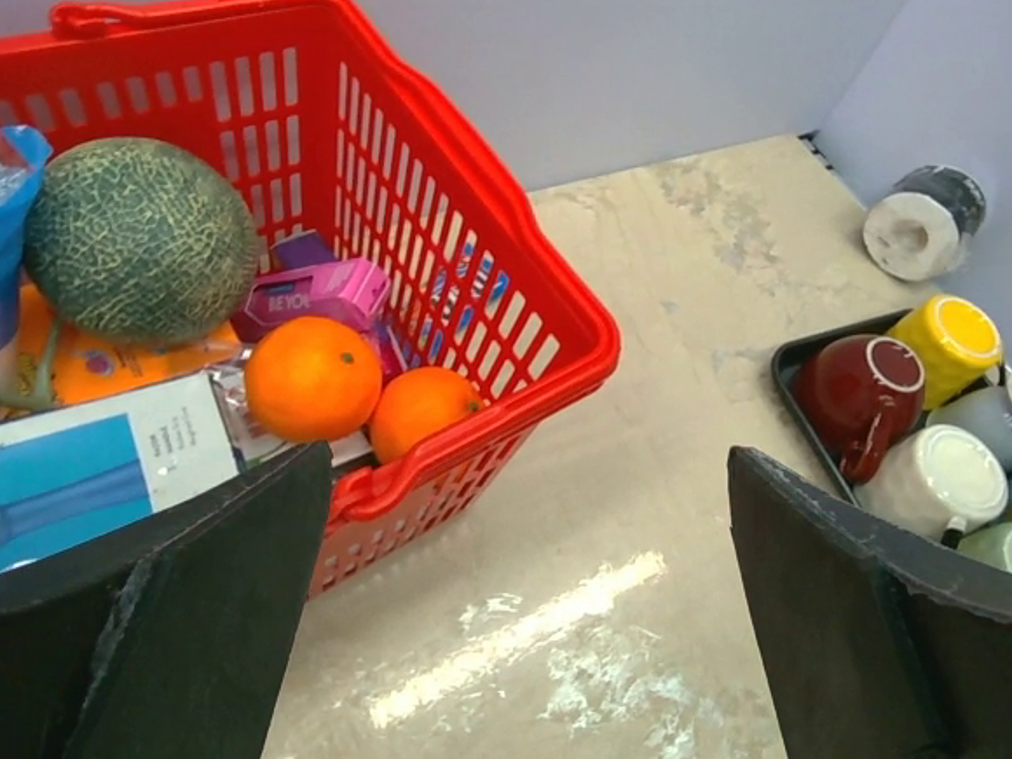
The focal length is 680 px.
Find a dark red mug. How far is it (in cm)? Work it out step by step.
Position in the image: (861, 388)
Edge pixels: (817, 432), (922, 365)
Span in the image = √((922 - 817)² + (432 - 365)²) = 125 px
Real span ≈ 10.6 cm
Distance = focal length × real span / span in the image = 680 × 10.6 / 125 = 57.7 cm
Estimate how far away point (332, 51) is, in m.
0.432
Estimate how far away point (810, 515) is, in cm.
10.1
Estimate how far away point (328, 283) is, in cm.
45.1
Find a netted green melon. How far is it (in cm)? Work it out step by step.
Position in the image: (140, 234)
Edge pixels: (106, 338), (179, 149)
Span in the image = √((179 - 106)² + (338 - 149)²) = 203 px
Real span ≈ 11.1 cm
Distance = focal length × real span / span in the image = 680 × 11.1 / 203 = 37.2 cm
